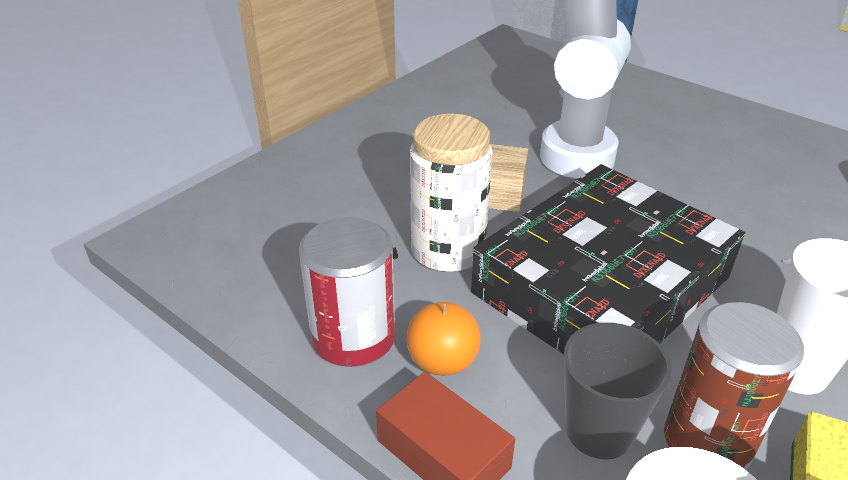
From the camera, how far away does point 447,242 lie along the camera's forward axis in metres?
0.678

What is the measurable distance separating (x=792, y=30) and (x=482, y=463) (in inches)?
131.86

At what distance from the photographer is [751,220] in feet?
2.544

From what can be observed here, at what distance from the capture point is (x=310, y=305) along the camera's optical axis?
584 millimetres

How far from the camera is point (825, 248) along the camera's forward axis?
1.870ft

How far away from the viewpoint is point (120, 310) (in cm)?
183.2

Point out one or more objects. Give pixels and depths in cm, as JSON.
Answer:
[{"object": "cup", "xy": [818, 310], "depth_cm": 53.2}, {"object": "box", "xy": [604, 260], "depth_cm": 63.4}]

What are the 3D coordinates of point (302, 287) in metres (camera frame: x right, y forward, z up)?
(-0.117, 0.691, -0.046)

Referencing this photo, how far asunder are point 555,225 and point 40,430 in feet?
4.448

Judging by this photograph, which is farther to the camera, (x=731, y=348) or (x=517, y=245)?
(x=517, y=245)

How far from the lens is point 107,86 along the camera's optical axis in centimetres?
278.9

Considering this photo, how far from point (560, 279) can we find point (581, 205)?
0.113 meters

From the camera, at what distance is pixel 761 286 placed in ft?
2.276

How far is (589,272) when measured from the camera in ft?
2.040

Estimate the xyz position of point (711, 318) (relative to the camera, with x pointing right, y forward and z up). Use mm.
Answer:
(195, 488, -53)

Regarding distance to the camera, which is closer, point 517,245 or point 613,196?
point 517,245

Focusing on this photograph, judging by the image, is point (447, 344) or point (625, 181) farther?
point (625, 181)

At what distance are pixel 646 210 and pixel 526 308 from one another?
16.3cm
